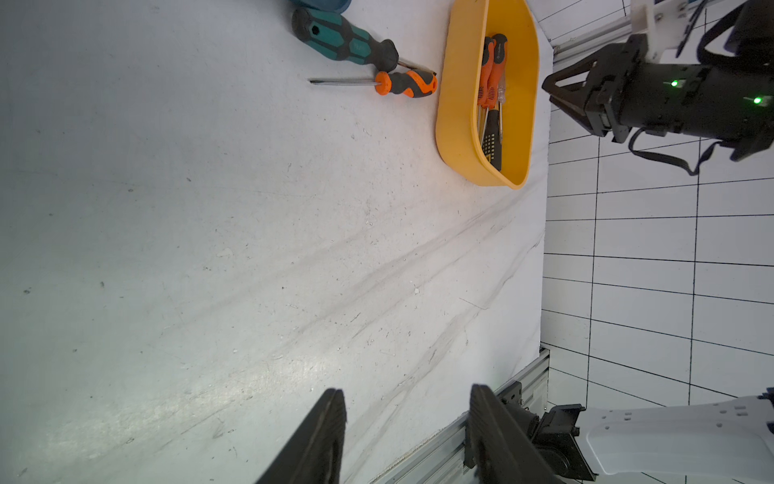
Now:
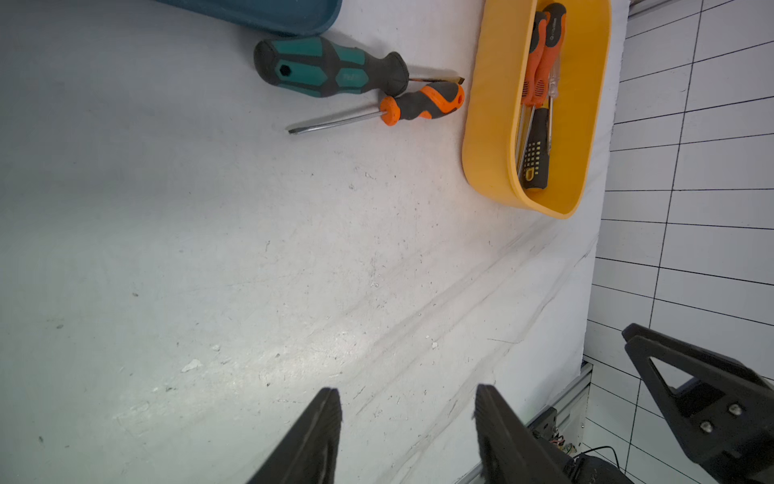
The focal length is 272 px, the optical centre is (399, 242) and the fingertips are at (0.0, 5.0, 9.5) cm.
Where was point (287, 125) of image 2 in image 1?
[308, 77]
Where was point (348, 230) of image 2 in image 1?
[350, 171]
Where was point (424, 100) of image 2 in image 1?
[408, 79]
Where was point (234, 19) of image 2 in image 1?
out of view
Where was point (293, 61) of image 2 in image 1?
[322, 24]
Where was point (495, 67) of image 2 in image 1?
[458, 66]
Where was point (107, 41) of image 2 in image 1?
out of view
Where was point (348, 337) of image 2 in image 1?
[348, 263]
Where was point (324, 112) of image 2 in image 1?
[334, 74]
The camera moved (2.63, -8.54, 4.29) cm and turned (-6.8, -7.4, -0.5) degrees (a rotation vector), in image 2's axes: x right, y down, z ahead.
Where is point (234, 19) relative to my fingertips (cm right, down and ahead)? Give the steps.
In image 1: out of view, so can't triangulate
Depth ≈ 14.4 cm
Right of the camera ≈ -8.8 cm
Down from the camera ≈ -11.1 cm
Offset = (right, down, depth) − fingertips = (-8.8, -11.1, 14.4) − (0.0, 5.0, 9.5) = (-8.8, -16.1, 4.9) cm
Between the fingers? no
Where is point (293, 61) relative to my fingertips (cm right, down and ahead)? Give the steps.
In image 1: (322, 24)
Lens distortion: small, but non-square pixels can throw off triangulation
Depth ≈ 14.7 cm
Right of the camera ≈ -5.8 cm
Down from the camera ≈ -9.2 cm
Offset = (right, down, depth) − fingertips = (-5.8, -9.2, 14.7) − (0.0, 5.0, 9.5) = (-5.8, -14.2, 5.2) cm
Between the fingers? no
